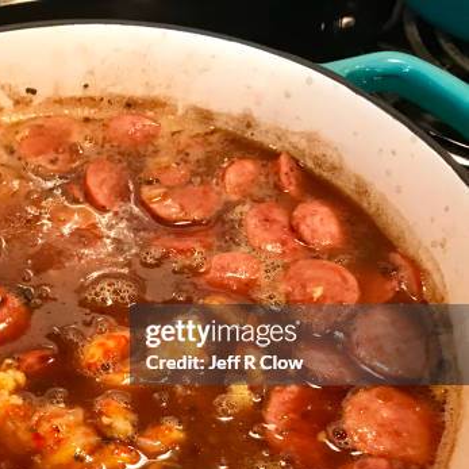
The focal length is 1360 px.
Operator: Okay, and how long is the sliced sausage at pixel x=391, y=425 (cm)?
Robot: 3.6 centimeters
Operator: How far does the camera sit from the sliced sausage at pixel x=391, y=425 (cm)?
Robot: 49.2 centimeters
